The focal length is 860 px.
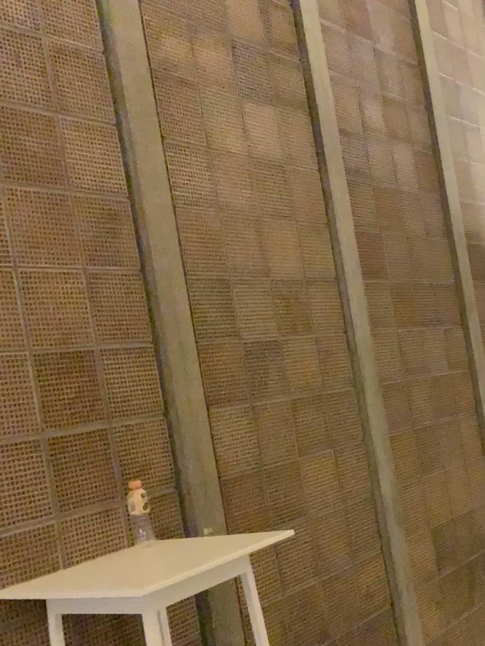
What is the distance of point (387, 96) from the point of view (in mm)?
4675

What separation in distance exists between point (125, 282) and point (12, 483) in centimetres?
81

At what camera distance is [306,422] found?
3589 mm

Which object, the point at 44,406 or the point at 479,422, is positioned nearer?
the point at 44,406

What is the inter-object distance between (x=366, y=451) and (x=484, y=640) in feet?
4.73

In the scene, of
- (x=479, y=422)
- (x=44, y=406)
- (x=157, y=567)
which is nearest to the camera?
(x=157, y=567)

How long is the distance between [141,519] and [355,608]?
4.32 feet

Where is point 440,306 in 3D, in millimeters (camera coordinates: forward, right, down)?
(4725, 1091, -93)

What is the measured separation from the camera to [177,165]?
3286 millimetres

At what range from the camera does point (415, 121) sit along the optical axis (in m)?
4.91

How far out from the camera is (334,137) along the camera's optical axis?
4160 millimetres

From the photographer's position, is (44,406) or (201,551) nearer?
(201,551)

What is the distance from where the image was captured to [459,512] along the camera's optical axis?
177 inches

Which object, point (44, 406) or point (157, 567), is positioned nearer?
point (157, 567)

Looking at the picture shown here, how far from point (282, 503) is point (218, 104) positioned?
1626 millimetres

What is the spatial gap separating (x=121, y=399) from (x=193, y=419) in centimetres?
33

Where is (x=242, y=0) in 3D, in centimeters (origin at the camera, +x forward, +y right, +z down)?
(379, 0, -138)

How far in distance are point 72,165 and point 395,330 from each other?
2010mm

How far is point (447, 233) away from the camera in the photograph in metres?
4.99

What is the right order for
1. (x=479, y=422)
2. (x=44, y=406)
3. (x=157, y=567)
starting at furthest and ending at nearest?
(x=479, y=422) → (x=44, y=406) → (x=157, y=567)

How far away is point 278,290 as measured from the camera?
3616 mm

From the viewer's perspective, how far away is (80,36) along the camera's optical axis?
9.87 ft

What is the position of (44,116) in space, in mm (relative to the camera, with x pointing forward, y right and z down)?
(2818, -625, -650)
